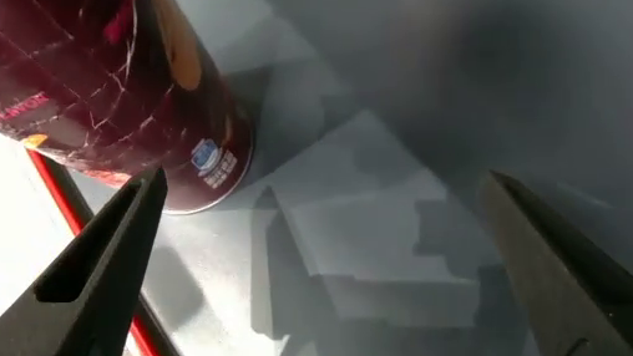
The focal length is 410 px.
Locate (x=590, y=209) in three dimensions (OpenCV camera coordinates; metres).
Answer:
(0.122, 0.014, 0.186)

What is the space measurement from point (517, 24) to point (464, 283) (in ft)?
0.45

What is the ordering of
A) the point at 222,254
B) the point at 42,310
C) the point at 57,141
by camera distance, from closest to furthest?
the point at 42,310 < the point at 57,141 < the point at 222,254

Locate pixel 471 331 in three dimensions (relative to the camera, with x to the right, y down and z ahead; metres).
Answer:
(0.066, 0.066, 0.175)

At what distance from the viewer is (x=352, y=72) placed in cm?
21.5

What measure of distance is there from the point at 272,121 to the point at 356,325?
0.11 meters

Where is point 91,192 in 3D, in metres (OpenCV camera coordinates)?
(-0.121, 0.008, 0.211)

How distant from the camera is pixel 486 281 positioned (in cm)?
18.0

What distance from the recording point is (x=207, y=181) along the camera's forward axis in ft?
0.56

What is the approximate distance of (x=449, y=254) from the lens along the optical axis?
18.4 cm

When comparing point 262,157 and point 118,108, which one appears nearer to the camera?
point 118,108

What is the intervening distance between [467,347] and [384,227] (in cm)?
6.2

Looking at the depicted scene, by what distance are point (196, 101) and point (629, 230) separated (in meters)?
0.19

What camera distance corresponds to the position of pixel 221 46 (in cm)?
22.7

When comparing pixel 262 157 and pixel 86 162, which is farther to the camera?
pixel 262 157

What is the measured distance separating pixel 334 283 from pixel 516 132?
4.43 inches

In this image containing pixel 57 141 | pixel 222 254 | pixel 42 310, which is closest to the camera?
pixel 42 310

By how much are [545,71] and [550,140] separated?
3.6cm

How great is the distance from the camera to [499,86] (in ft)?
0.68

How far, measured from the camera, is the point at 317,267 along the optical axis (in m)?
0.19

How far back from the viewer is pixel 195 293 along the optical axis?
0.19 metres

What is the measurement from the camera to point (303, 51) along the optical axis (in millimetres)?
222

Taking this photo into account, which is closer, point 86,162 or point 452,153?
point 86,162
